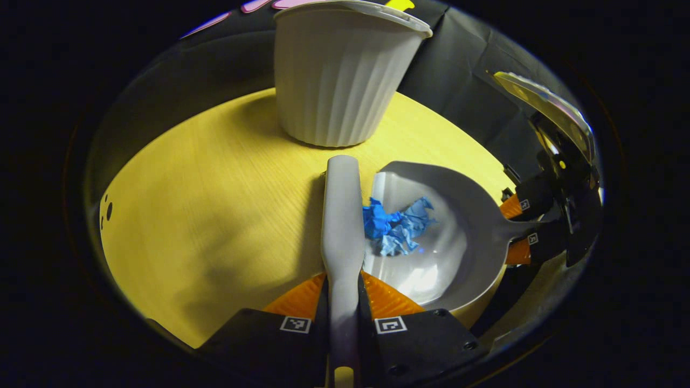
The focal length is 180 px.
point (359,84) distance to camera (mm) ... 147
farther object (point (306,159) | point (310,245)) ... point (306,159)
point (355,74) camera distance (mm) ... 133
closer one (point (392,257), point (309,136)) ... point (392,257)
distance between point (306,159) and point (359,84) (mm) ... 124
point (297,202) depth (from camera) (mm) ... 182
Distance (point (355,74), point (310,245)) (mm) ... 204
